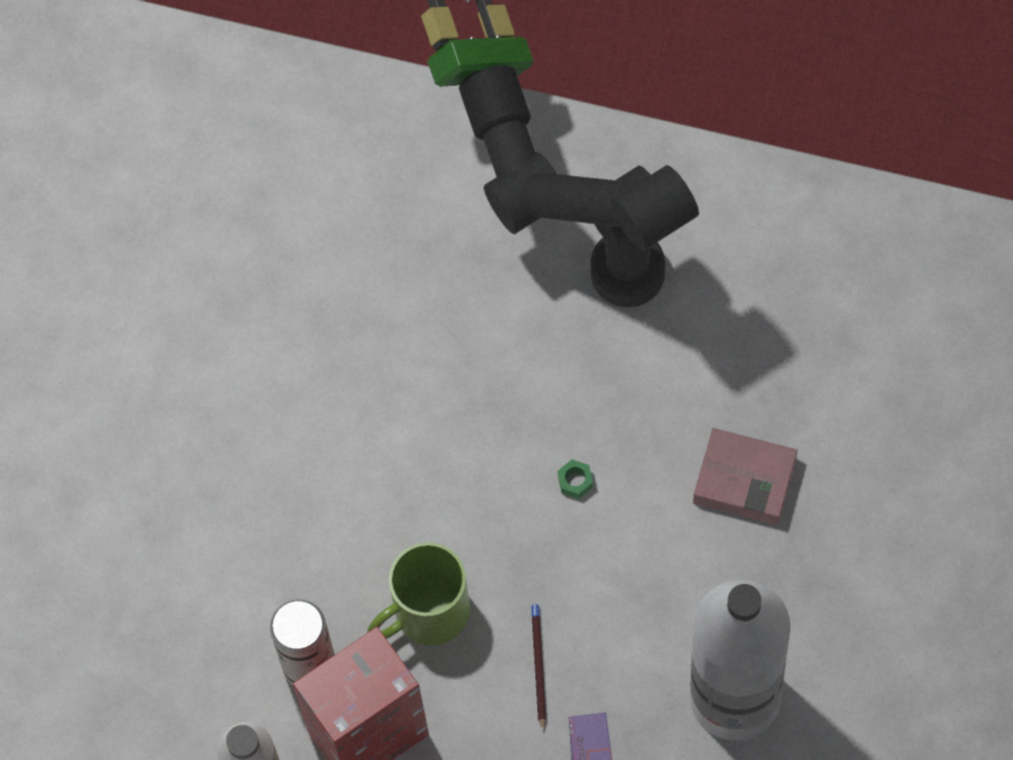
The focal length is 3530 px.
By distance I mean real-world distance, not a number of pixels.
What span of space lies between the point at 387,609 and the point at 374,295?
37.0 cm

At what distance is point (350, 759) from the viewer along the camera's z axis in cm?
331.6

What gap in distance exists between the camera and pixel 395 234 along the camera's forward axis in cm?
361.0

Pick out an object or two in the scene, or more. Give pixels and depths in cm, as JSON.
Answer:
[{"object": "pen", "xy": [538, 665], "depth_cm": 343.1}, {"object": "box", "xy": [745, 476], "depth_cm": 347.4}]

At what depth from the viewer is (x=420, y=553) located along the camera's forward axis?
11.175ft

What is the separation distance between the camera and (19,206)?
11.925 feet

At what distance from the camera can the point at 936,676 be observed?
3.422m

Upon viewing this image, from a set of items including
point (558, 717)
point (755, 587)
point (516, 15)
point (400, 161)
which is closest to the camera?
point (755, 587)

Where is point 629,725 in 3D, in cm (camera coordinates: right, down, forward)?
(11.9, 33.4, 341.5)

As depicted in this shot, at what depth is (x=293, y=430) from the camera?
353.6 cm

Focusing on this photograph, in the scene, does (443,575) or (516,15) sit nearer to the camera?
(443,575)

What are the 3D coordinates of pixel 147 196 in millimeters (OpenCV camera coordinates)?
(-369, -189, 3634)

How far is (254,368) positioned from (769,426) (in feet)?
1.707

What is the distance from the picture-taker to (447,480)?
3512 millimetres

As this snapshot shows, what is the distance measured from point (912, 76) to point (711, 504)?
1.329m

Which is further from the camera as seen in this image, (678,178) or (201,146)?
(201,146)

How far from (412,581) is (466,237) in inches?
14.66

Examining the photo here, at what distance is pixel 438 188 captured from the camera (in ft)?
11.897
